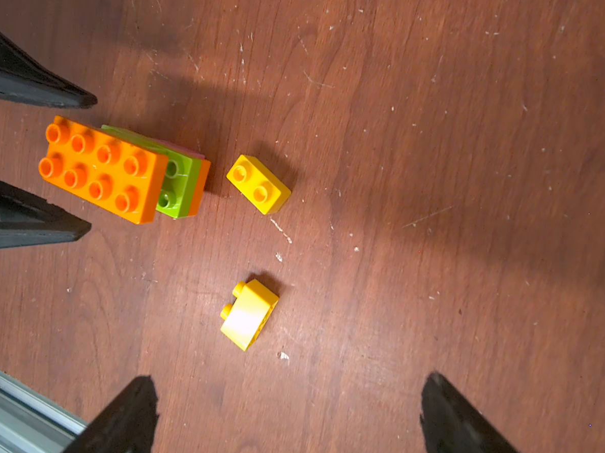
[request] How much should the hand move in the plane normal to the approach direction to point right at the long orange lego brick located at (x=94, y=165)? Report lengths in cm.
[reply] left 9.7 cm, up 2.7 cm
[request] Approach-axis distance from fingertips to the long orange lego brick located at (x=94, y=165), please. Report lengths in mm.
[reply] 94 mm
